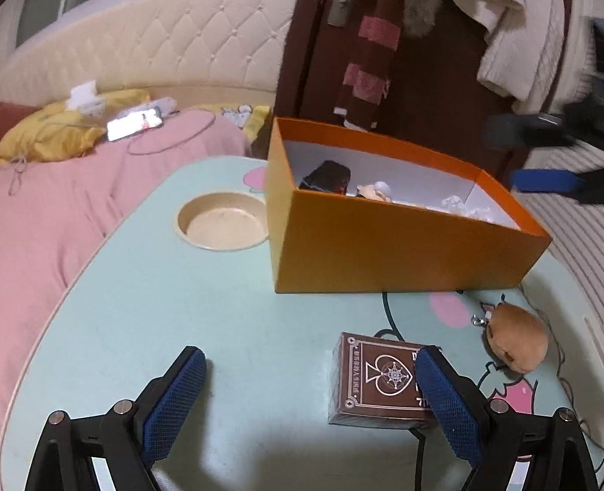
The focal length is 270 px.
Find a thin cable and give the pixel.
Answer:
(560, 372)

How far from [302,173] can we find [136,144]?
50.1cm

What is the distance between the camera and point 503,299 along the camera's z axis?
189 millimetres

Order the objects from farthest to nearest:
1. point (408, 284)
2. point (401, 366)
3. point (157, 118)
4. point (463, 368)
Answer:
point (157, 118), point (408, 284), point (463, 368), point (401, 366)

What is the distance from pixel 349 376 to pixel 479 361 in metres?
0.10

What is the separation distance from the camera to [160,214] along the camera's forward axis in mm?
189

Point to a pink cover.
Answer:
[46,247]

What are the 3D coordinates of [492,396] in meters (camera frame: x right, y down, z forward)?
(0.115, 0.088, 0.115)

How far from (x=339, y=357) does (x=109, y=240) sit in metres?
0.17

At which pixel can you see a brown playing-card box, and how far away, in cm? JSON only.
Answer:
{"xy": [373, 384], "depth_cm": 9.7}

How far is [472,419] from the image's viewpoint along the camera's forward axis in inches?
2.19

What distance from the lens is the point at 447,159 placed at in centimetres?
23.9

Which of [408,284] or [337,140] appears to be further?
[337,140]

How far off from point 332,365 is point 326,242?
0.191 ft

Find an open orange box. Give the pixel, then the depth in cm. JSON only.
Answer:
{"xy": [382, 247], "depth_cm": 13.5}

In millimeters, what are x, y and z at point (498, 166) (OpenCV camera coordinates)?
(611, -265, 669)

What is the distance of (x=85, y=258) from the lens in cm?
24.1

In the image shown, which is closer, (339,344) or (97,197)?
(339,344)

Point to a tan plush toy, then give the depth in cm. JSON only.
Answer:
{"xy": [517, 337], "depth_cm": 12.4}

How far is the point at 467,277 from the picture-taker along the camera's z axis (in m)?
0.17

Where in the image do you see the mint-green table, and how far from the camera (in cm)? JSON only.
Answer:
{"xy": [205, 308], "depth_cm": 13.4}

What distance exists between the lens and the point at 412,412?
89mm

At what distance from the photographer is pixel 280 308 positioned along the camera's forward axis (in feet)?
0.47
